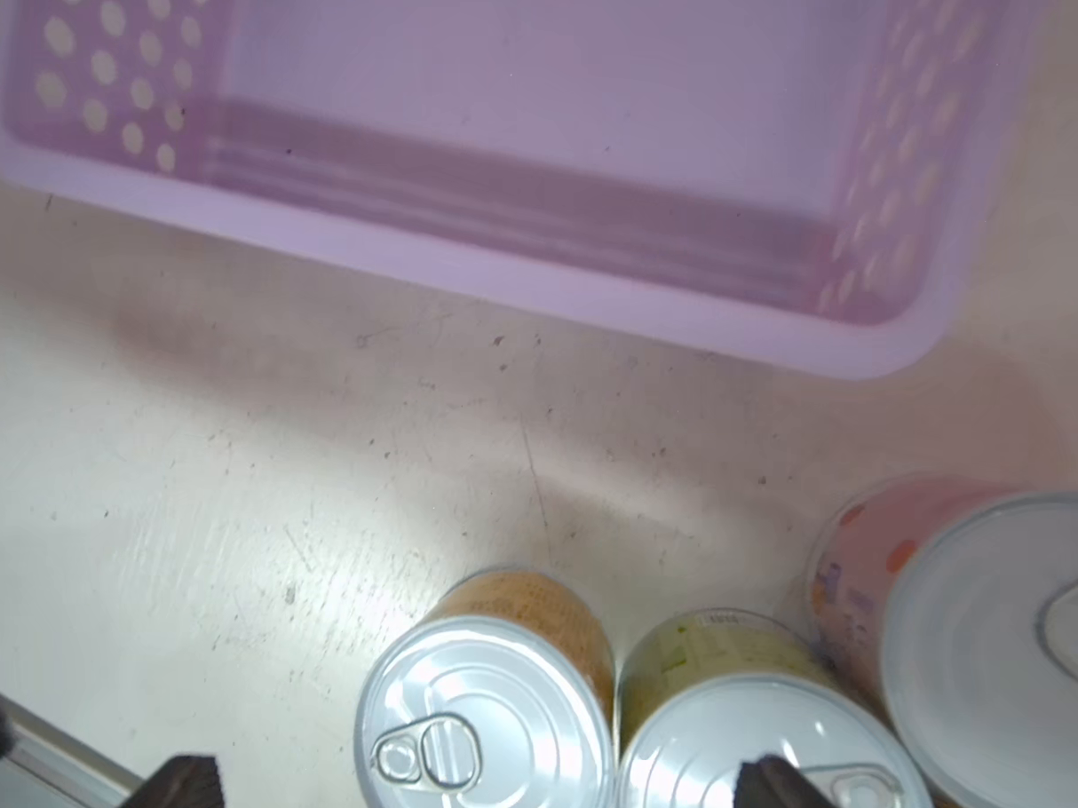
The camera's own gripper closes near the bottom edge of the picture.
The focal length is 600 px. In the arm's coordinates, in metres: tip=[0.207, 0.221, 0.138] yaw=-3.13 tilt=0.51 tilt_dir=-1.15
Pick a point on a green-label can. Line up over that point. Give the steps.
Green-label can: at (678, 772)
Where the gripper would land: (553, 650)
Offset right in the picture ≈ 0.035 m
Offset up in the picture ≈ -0.028 m
Picture right, in the arm's axes = (cos(yaw), sin(yaw)) = (cos(-3.13), sin(-3.13)) = (-1.000, -0.012)
Picture up, in the arm's axes = (-sin(yaw), cos(yaw)) = (0.012, -1.000)
Move = offset right × picture right + offset up × picture up = 0.035 × (-1.000, -0.012) + (-0.028) × (0.012, -1.000) = (-0.035, 0.028) m
Target = tip + move = (0.207, 0.221) + (-0.035, 0.028) = (0.172, 0.249) m
Length of the move = √((-0.035)² + 0.028²) = 0.045 m
Already lined up (within 0.02 m)? 0.045 ≥ 0.02, so no
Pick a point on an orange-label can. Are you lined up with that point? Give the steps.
Orange-label can: at (487, 661)
Where the gripper would land: (553, 650)
Offset right in the picture ≈ -0.018 m
Offset up in the picture ≈ -0.004 m
Picture right, in the arm's axes = (cos(yaw), sin(yaw)) = (cos(-3.13), sin(-3.13)) = (-1.000, -0.012)
Picture up, in the arm's axes = (-sin(yaw), cos(yaw)) = (0.012, -1.000)
Move = offset right × picture right + offset up × picture up = -0.018 × (-1.000, -0.012) + (-0.004) × (0.012, -1.000) = (0.018, 0.004) m
Target = tip + move = (0.207, 0.221) + (0.018, 0.004) = (0.225, 0.225) m
Length of the move = √(0.018² + 0.004²) = 0.018 m
Lined up (within 0.02 m)? 0.018 < 0.02, so yes
